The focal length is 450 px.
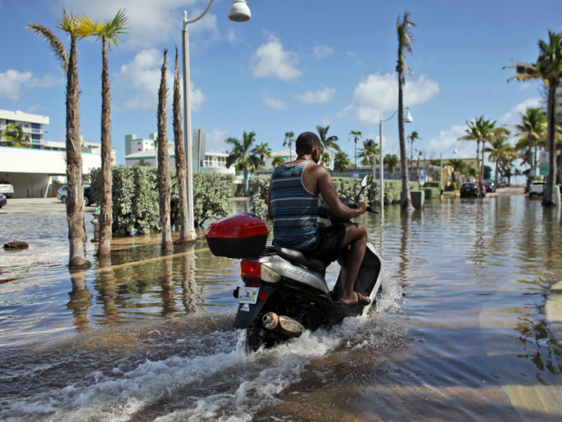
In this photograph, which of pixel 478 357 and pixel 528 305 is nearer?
pixel 478 357

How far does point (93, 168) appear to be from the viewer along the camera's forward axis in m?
13.6

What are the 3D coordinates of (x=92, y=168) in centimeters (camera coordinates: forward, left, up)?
(1341, 567, 128)

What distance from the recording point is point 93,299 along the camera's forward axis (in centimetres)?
581

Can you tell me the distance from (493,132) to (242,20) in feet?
207

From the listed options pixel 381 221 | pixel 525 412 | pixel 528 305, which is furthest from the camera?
pixel 381 221

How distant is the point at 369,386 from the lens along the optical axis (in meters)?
3.13

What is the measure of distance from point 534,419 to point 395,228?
1210 centimetres

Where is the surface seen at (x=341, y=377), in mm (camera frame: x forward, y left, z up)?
(3287, -447, -1226)

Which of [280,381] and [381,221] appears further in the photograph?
[381,221]

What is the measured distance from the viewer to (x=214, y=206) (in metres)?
15.8

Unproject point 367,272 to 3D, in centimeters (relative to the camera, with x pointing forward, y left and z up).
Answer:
(466, -90, -65)

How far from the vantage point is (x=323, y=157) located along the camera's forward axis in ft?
185

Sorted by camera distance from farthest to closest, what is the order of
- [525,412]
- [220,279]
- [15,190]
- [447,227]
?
[15,190] > [447,227] > [220,279] > [525,412]

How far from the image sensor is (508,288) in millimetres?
6008

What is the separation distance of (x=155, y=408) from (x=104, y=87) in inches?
289

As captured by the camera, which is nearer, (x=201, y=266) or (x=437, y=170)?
(x=201, y=266)

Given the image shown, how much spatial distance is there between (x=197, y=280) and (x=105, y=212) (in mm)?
3123

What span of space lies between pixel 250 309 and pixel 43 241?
425 inches

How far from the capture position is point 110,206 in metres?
8.98

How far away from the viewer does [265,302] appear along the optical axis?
11.3 ft

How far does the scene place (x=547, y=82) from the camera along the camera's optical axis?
26000mm

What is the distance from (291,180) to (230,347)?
61.1 inches
